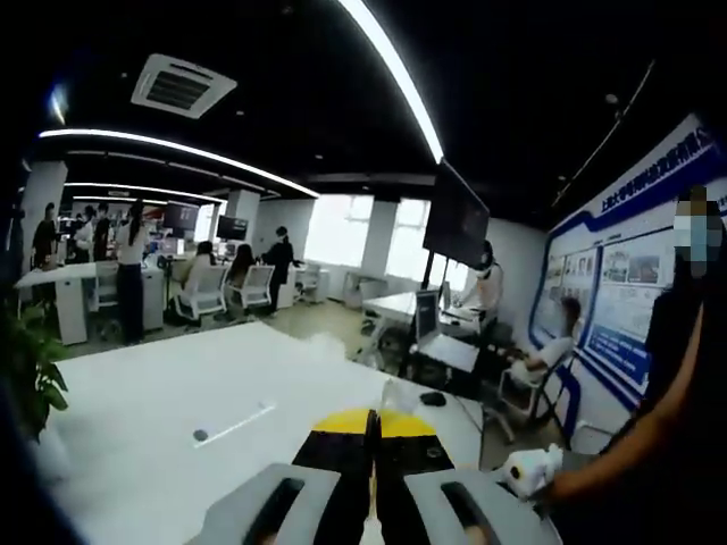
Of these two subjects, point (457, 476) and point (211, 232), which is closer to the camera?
point (457, 476)

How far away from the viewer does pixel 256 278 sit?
2679 mm

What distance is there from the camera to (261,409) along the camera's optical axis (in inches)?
21.91

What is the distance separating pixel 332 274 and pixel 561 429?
5057mm

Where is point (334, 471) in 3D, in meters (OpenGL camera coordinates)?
(-0.012, -0.053, -0.058)

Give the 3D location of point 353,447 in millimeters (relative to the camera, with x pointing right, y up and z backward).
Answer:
(-8, -54, -72)

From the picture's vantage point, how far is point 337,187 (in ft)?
16.930

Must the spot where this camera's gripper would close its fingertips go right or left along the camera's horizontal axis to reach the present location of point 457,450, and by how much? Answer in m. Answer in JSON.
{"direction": "right", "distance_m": 0.225}

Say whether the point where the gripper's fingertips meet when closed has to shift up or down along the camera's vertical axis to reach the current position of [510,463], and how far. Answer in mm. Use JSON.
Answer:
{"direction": "down", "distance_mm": 188}

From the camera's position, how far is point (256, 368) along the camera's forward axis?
75.8 centimetres

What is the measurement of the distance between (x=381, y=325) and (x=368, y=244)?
3.124 meters

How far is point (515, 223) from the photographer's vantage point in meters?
3.854

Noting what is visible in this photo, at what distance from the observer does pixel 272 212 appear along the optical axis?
19.079 ft

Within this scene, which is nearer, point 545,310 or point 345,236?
point 545,310

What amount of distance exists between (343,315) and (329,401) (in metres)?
3.724

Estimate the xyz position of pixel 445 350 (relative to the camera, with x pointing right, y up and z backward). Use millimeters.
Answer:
(316, -246, -1028)

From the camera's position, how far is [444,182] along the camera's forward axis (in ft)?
2.592

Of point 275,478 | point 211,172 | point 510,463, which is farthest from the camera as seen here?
point 211,172

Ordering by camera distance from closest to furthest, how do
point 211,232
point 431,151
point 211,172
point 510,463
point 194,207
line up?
point 510,463
point 431,151
point 194,207
point 211,172
point 211,232

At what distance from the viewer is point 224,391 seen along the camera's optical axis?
0.574 m

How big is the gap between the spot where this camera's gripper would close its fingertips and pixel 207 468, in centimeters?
48.2

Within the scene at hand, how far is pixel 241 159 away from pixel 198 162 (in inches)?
52.90

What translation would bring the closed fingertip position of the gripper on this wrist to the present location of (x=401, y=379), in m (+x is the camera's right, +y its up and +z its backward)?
(0.107, -0.283, -0.784)

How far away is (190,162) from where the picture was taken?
3.217 m

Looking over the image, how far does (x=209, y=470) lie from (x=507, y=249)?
4.727 metres

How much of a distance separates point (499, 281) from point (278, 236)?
10.161 feet

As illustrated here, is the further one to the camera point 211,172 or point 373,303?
point 211,172
